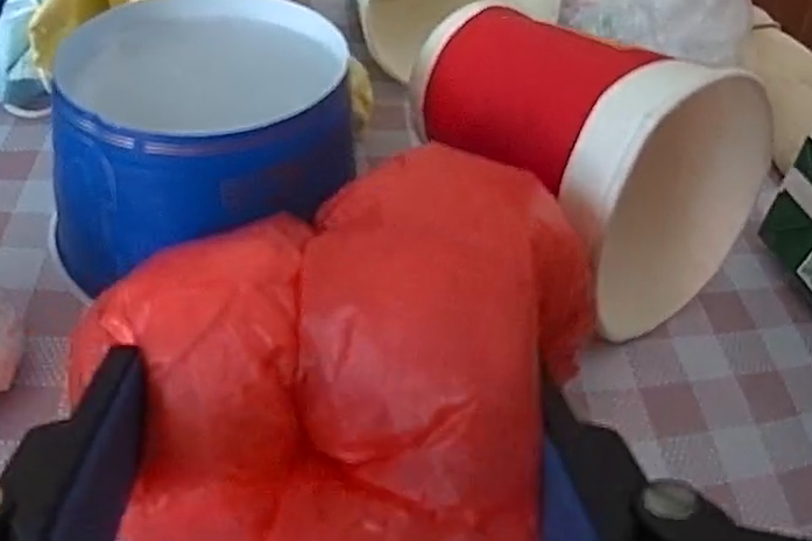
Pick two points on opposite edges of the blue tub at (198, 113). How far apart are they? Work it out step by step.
True size ≈ 6.5 cm
Edges: (52, 149), (350, 133)
Apparent size = √((350 − 52)² + (149 − 133)²) = 298 px
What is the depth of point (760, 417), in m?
0.14
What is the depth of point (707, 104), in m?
0.14
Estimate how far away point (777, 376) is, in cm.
15.1
